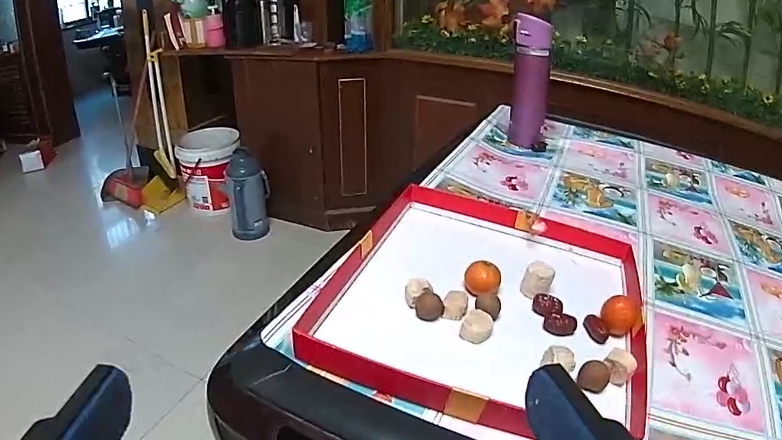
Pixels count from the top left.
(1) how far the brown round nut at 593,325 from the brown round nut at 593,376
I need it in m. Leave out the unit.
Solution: 0.065
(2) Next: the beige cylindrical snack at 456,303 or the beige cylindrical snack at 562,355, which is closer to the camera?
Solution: beige cylindrical snack at 562,355
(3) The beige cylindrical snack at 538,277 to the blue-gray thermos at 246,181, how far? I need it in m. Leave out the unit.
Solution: 1.520
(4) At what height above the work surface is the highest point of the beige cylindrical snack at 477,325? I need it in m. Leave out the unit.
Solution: 0.020
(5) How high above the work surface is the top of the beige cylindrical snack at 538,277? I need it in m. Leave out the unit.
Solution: 0.030
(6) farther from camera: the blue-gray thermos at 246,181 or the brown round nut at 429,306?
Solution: blue-gray thermos
